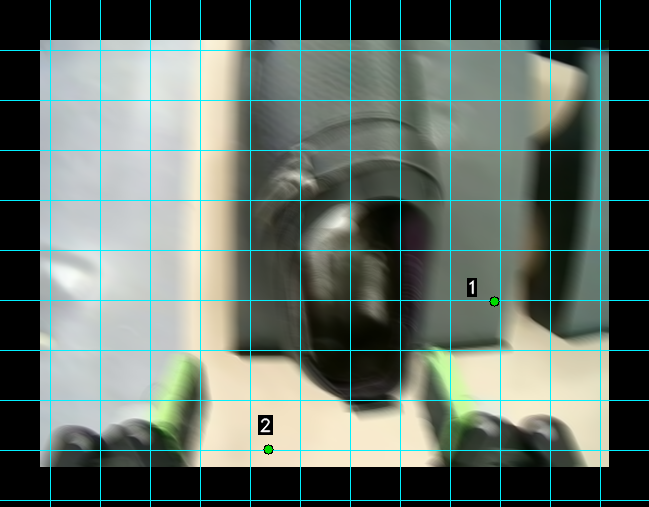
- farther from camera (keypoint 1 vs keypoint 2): Keypoint 2
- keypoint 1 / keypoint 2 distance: 23 cm
